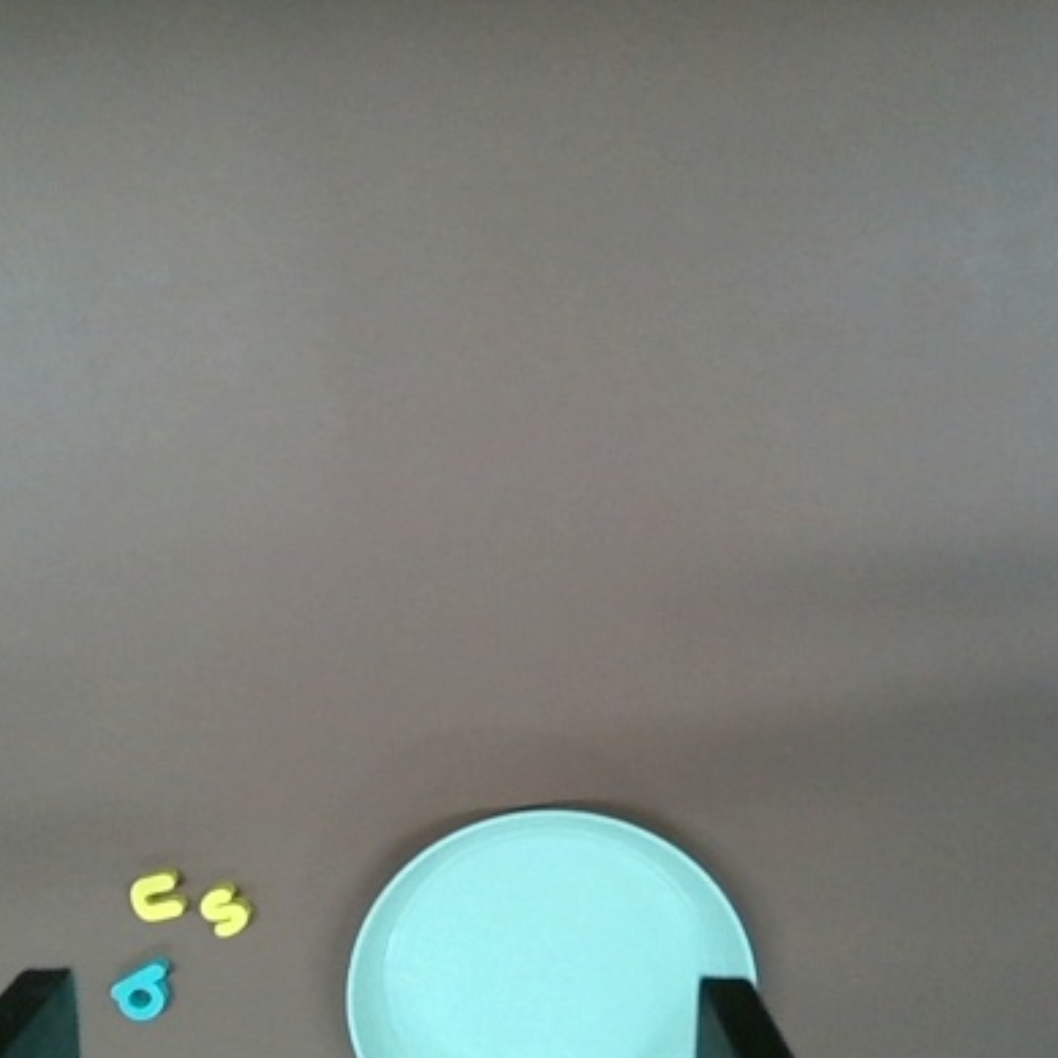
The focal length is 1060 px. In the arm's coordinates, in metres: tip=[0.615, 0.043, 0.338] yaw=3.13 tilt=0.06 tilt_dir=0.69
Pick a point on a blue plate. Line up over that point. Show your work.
Blue plate: at (529, 964)
Going straight down, the gripper lands at: (467, 632)
Gap right in the image ≈ 0.030 m
Gap up in the image ≈ -0.169 m
Image right, in the arm's axes = (cos(yaw), sin(yaw)) = (cos(3.13), sin(3.13)) = (-1.000, 0.012)
Image up, in the arm's axes = (-sin(yaw), cos(yaw)) = (-0.012, -1.000)
Move = gap right × image right + gap up × image up = 0.030 × (-1.000, 0.012) + (-0.169) × (-0.012, -1.000) = (-0.028, 0.169) m
Target = tip + move = (0.615, 0.043) + (-0.028, 0.169) = (0.587, 0.212) m
Length of the move = √((-0.028)² + 0.169²) = 0.171 m
Lined up before the move (within 0.02 m)? 0.171 ≥ 0.02, so no
